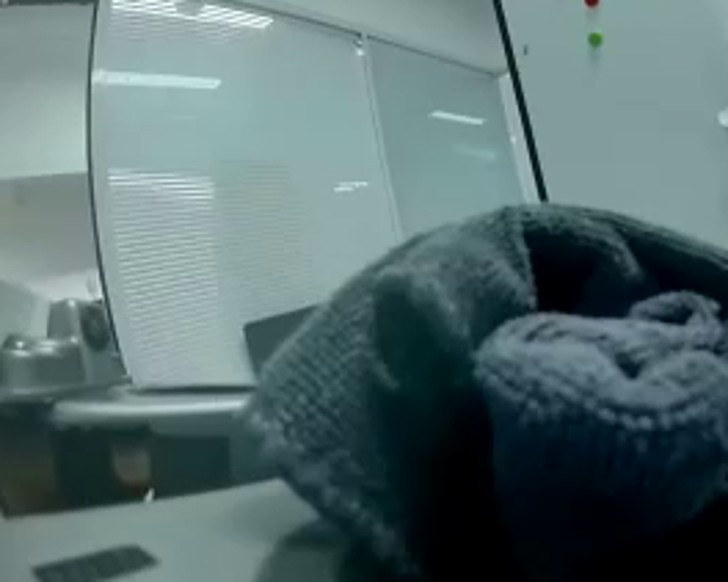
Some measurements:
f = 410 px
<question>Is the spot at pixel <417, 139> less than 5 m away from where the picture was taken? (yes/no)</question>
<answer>Yes.</answer>
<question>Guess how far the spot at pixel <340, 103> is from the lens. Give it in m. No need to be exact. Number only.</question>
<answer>2.1</answer>
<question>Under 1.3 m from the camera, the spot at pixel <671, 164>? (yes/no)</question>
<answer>Yes.</answer>
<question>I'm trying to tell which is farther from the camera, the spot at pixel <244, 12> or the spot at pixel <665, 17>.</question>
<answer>spot at pixel <244, 12></answer>
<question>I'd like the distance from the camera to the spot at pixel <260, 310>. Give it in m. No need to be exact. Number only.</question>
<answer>1.8</answer>
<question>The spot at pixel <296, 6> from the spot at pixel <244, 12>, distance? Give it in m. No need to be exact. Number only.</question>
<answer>0.3</answer>
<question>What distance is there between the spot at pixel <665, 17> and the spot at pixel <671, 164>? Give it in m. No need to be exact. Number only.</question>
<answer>0.3</answer>
